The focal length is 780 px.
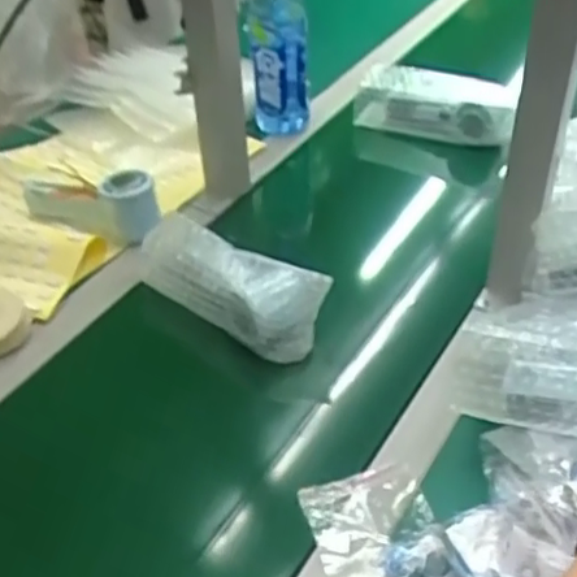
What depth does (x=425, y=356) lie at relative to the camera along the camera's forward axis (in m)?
1.475

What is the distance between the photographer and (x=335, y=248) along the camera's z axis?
1263 mm

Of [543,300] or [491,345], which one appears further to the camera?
[543,300]

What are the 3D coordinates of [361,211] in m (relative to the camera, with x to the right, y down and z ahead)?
(0.109, -0.113, 1.156)

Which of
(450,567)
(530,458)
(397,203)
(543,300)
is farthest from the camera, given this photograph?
(397,203)

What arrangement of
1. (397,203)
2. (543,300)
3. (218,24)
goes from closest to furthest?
(543,300), (218,24), (397,203)

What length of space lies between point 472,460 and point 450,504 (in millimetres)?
41

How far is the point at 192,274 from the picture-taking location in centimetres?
72.1

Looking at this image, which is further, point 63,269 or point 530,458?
point 63,269

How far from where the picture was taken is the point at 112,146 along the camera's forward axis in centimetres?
92.0

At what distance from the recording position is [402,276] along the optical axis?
4.205 feet

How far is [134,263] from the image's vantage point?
2.443 ft

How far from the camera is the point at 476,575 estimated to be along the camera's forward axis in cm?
48.3

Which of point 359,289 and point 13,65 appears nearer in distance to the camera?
point 13,65

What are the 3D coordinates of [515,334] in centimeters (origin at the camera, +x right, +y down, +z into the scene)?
(16.4, 3.3, 55.5)

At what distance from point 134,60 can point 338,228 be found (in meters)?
0.385

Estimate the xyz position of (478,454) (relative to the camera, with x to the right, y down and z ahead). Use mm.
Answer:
(148, 128, 593)

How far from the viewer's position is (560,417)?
0.543 metres

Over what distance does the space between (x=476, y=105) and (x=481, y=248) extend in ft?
0.962

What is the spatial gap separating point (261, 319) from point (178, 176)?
0.299 m

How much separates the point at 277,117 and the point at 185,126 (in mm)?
127

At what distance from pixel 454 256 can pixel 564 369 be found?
66.9 cm

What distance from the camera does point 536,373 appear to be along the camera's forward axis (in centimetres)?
54.9
